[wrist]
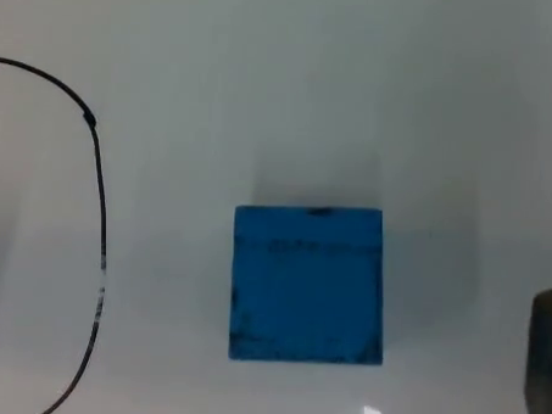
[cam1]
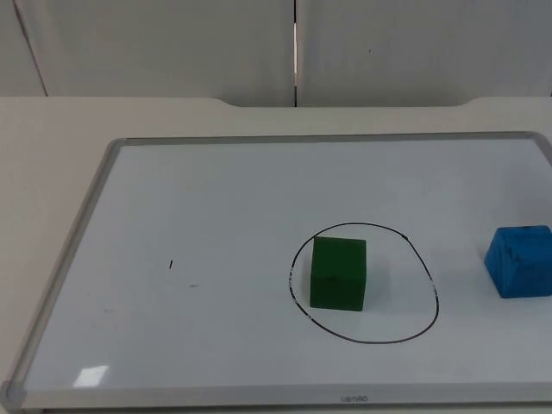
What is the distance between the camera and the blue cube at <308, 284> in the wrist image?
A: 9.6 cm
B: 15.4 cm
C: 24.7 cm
C: 24.7 cm
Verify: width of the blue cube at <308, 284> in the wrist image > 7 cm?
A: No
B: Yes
A: No
